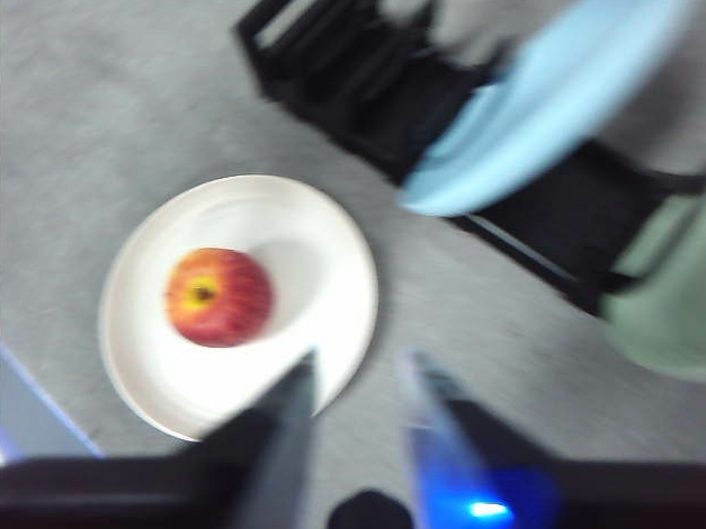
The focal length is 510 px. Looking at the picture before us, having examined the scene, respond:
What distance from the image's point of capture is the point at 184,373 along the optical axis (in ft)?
1.254

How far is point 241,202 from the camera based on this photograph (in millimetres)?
409

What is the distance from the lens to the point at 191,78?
471 millimetres

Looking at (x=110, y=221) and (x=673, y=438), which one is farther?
(x=110, y=221)

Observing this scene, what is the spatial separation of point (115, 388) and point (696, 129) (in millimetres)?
495

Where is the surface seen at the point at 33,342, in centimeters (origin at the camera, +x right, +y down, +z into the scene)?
(-25.1, 6.2, 40.6)

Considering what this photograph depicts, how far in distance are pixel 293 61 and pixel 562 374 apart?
302 mm

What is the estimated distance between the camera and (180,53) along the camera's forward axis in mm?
481

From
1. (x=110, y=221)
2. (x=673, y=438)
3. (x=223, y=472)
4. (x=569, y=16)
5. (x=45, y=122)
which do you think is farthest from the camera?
(x=45, y=122)

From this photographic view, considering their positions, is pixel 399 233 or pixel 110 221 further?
pixel 110 221

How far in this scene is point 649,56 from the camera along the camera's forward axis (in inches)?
8.86

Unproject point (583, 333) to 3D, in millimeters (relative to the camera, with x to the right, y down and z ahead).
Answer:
(166, 50, 363)

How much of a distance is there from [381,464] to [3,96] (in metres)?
0.481

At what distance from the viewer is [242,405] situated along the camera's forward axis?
0.373 meters

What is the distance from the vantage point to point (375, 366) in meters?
0.374

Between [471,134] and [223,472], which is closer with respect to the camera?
[223,472]

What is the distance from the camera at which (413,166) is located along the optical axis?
1.157 ft

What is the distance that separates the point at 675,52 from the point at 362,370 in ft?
1.222

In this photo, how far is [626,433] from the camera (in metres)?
0.340

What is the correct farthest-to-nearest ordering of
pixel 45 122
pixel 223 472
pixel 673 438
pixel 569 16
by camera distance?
pixel 45 122 > pixel 673 438 > pixel 569 16 > pixel 223 472

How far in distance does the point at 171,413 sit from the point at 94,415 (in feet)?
0.214

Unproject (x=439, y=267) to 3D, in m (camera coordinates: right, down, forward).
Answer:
(0.067, 0.002, 0.391)

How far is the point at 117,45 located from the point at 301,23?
0.209 metres
